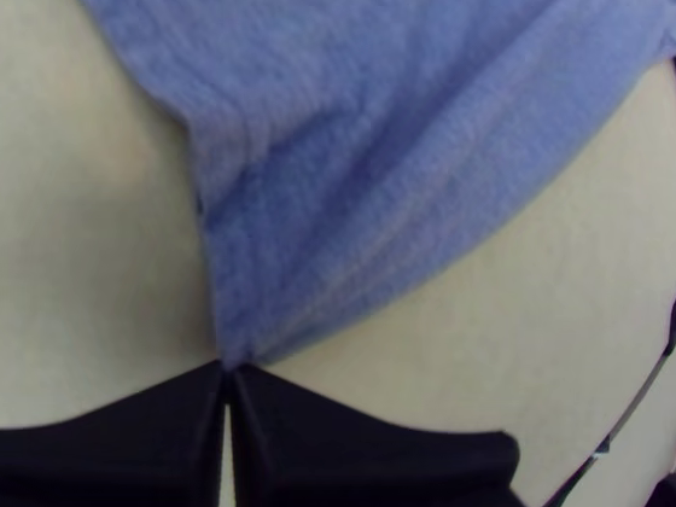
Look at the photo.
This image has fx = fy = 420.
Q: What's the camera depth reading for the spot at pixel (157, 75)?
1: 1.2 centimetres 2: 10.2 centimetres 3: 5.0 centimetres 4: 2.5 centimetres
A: 2: 10.2 centimetres
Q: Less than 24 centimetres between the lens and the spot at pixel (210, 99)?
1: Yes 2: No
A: 1: Yes
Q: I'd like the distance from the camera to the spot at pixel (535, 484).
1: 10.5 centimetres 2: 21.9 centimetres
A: 2: 21.9 centimetres
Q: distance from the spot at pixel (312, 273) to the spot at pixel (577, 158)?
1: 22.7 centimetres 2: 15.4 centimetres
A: 2: 15.4 centimetres
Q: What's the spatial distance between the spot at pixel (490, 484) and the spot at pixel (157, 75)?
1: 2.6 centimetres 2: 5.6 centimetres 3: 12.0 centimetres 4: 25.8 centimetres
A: 3: 12.0 centimetres
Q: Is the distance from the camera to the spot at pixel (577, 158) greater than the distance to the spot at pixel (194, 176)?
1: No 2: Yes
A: 2: Yes
